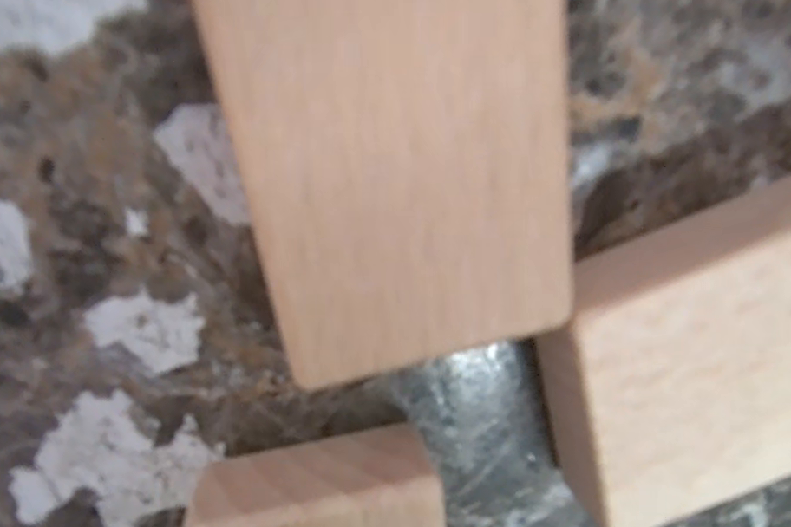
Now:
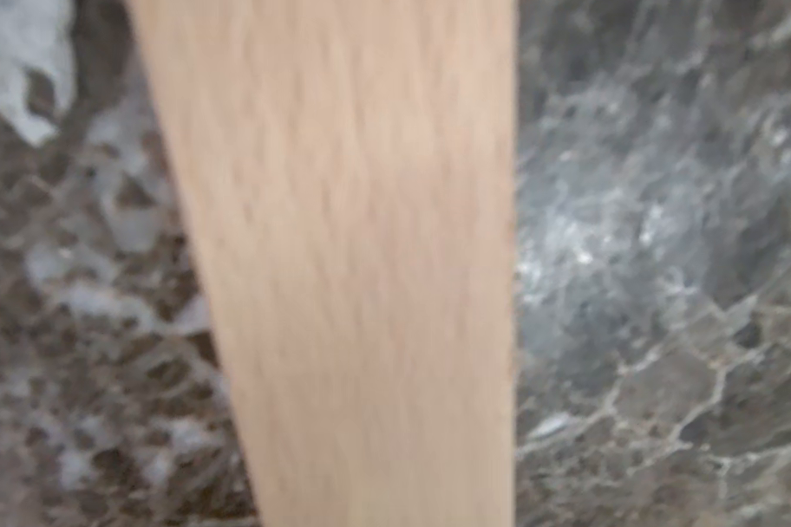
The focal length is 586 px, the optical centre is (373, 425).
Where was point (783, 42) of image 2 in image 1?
[738, 519]
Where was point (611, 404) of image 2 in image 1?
out of view
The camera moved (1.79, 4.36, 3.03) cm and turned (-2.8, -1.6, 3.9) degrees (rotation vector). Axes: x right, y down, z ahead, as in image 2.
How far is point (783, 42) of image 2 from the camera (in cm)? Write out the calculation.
Match in image 1: (738, 519)
Lens distortion: small, but non-square pixels can throw off triangulation
Depth ≈ 6.2 cm
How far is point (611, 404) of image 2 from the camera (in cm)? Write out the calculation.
Match in image 1: out of view, so can't triangulate
Depth ≈ 8.1 cm
